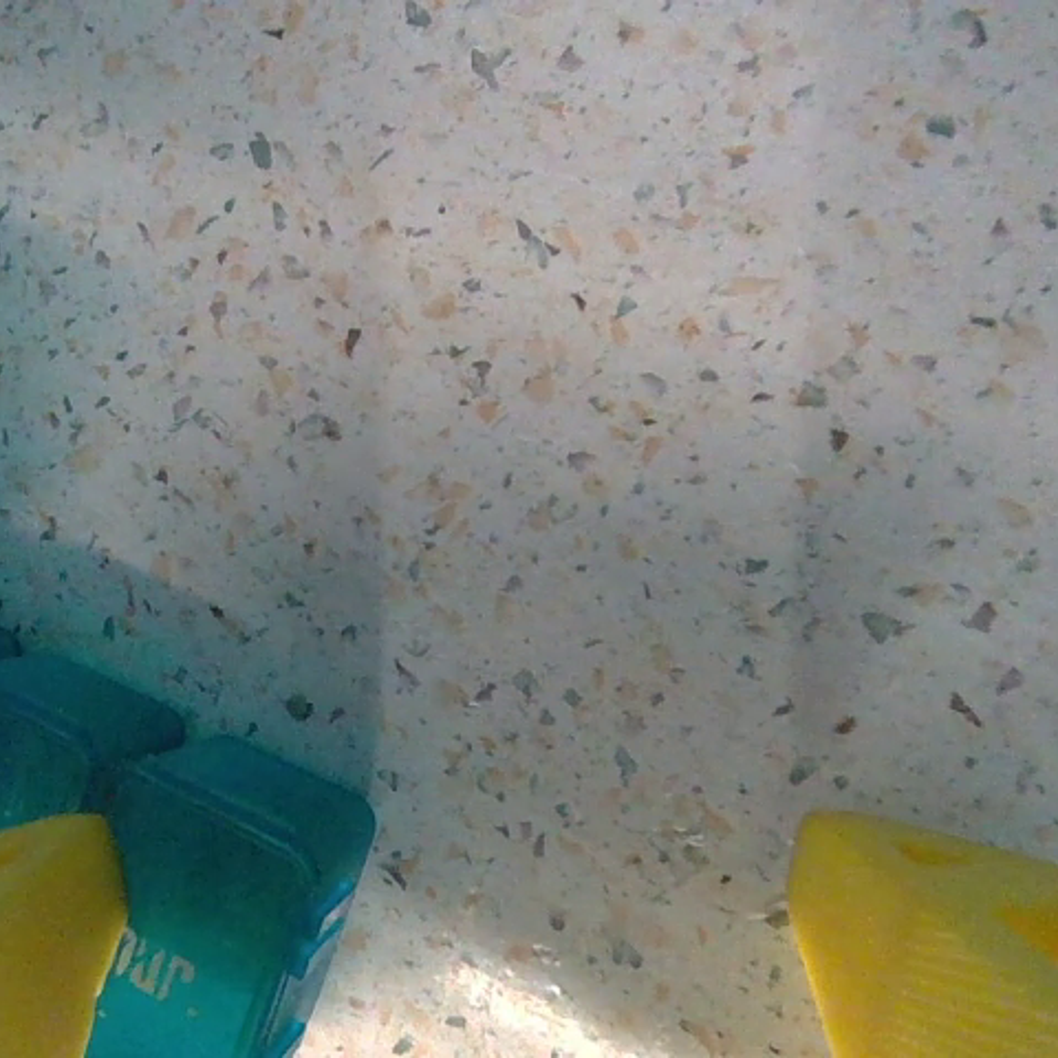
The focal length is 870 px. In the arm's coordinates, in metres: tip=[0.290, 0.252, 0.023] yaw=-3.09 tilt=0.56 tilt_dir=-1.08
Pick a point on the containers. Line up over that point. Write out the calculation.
Containers: pixel (206, 849)
Going straight down, the gripper lands at: (481, 821)
Error right in the image: about -0.027 m
Error up in the image: about 0.000 m
Image right, in the arm's axes = (cos(yaw), sin(yaw)) = (cos(-3.09), sin(-3.09)) = (-0.999, -0.052)
Image up, in the arm's axes = (-sin(yaw), cos(yaw)) = (0.052, -0.999)
Move = error right * image right + error up * image up = -0.027 * (-0.999, -0.052) + 0.000 * (0.052, -0.999) = (0.027, 0.001) m
Goal = tip + move = (0.290, 0.252) + (0.027, 0.001) = (0.317, 0.253) m
Length of the move = sqrt(0.027^2 + 0.001^2) = 0.027 m
Lined up already (within 0.02 m)? 0.027 >= 0.02, so no
